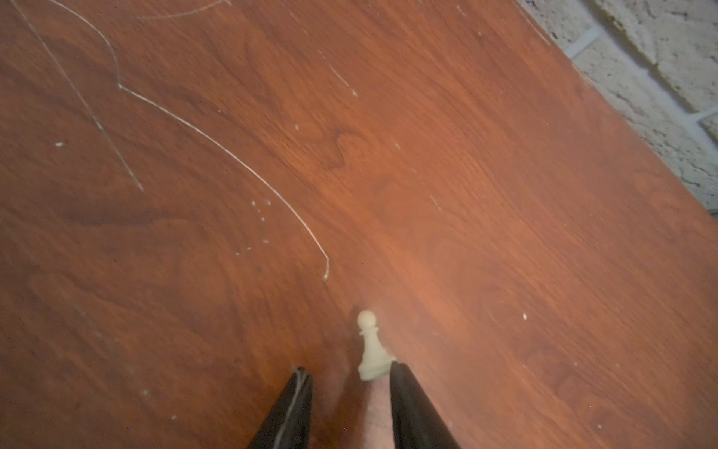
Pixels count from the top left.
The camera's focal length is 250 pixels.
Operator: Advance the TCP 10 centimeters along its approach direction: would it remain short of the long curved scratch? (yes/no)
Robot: no
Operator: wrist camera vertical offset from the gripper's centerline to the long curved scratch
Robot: up by 6.5 centimeters
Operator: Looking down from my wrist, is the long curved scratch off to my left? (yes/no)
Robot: yes
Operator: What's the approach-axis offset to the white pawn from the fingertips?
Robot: 1.0 centimeters
